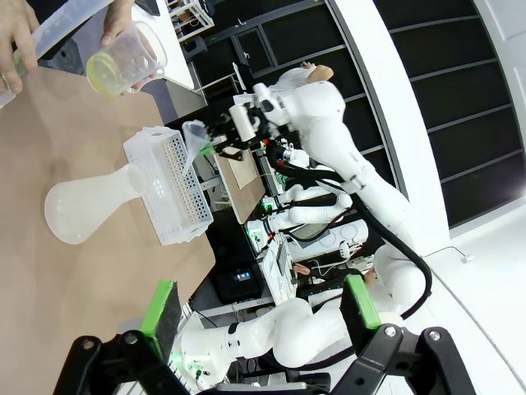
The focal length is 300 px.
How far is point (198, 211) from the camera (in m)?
0.896
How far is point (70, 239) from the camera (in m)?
0.403
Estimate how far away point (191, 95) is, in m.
4.216
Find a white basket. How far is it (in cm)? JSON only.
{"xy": [174, 201], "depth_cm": 82.7}
